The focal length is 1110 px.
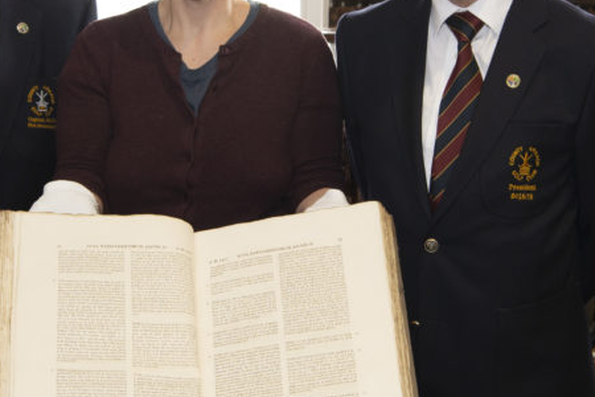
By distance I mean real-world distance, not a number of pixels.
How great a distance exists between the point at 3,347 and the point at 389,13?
956 millimetres

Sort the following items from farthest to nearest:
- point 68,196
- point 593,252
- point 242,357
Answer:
point 593,252
point 68,196
point 242,357

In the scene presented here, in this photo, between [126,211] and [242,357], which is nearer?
[242,357]

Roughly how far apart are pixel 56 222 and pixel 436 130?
74 centimetres

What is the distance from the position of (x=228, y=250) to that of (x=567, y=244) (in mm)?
746

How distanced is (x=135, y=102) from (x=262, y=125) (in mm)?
193

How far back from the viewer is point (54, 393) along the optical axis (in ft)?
3.56

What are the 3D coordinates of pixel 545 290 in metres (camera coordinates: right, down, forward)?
(0.38, 0.14, 1.70)

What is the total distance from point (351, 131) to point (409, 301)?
0.29 m

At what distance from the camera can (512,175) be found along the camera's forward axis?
1674 mm

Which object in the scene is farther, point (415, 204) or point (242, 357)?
point (415, 204)

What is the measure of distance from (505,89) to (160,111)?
1.71 ft

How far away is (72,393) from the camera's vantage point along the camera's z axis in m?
1.08

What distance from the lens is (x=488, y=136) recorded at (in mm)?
1665

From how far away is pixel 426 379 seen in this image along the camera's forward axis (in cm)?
173

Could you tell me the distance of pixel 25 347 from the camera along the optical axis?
1.10 meters

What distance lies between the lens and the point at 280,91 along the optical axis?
1.67 meters

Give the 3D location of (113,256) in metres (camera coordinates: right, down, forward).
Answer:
(-0.19, 0.06, 1.15)

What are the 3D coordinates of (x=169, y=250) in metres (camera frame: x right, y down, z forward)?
(-0.13, 0.05, 1.17)

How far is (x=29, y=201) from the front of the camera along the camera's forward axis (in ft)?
6.10

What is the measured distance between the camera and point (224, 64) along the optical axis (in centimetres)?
168

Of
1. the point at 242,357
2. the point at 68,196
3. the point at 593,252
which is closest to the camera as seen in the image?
the point at 242,357
